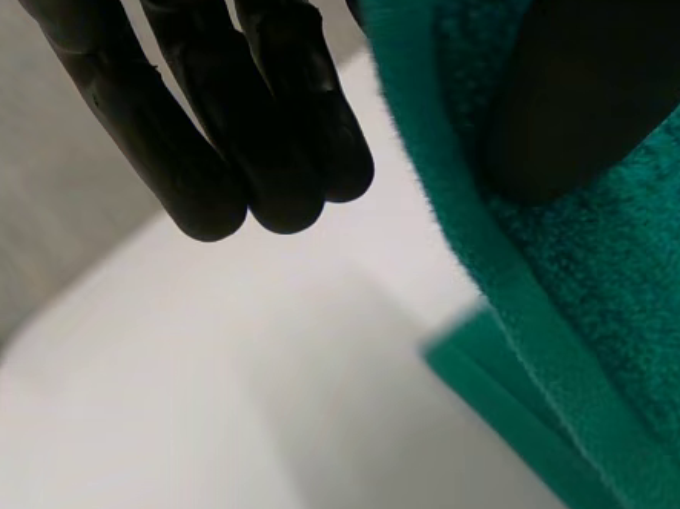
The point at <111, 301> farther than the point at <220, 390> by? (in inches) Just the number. 6.9
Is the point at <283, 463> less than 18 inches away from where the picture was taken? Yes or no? yes
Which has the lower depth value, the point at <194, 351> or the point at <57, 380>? point at <194, 351>
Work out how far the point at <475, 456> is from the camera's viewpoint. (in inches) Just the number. 10.5
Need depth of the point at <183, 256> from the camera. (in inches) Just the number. 21.1
